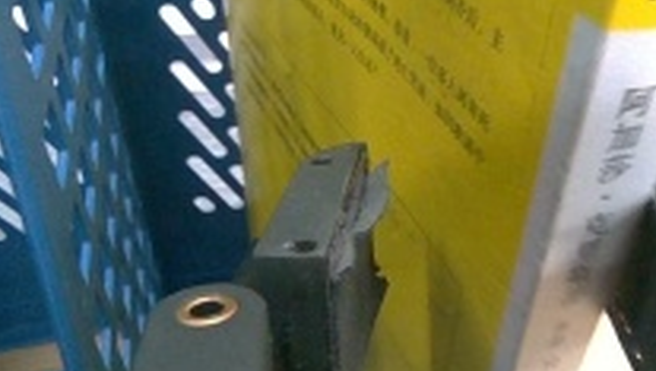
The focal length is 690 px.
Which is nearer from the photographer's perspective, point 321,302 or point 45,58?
point 321,302

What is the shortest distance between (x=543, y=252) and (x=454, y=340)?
0.121ft

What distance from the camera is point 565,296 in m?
0.08

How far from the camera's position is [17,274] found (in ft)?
0.91

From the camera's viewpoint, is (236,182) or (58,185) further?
(236,182)

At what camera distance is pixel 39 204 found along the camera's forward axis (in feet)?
0.38

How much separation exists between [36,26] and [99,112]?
5.7cm

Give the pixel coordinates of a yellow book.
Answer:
(442, 36)

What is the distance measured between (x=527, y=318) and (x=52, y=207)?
0.08 meters

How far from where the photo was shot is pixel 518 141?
8.6 cm

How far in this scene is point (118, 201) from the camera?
19.6 cm

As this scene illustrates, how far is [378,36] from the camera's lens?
0.10 meters

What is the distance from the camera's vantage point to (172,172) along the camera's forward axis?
0.857 feet

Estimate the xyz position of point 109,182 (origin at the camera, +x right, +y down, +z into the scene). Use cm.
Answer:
(-5.4, -0.1, 18.6)

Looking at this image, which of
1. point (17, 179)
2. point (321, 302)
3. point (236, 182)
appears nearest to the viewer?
point (321, 302)

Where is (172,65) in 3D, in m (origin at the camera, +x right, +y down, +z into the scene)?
(-0.048, -0.038, 0.235)

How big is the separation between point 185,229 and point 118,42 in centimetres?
8.1

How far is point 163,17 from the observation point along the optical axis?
224mm
